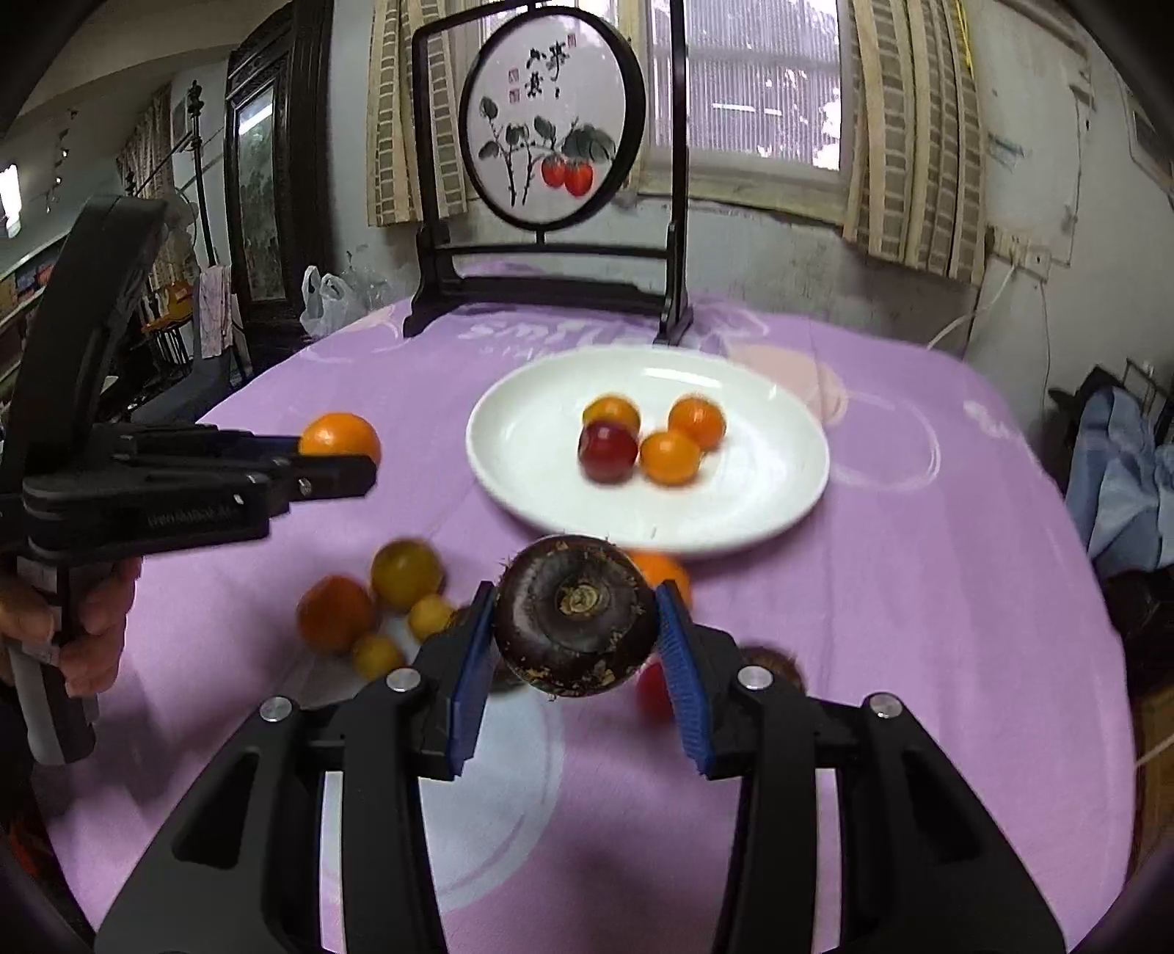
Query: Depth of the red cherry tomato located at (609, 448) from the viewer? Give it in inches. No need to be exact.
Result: It's 11 in away.
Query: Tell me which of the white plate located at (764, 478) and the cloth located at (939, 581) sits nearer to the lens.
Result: That would be the cloth.
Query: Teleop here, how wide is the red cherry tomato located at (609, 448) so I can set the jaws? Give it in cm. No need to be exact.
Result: 4 cm, roughly.
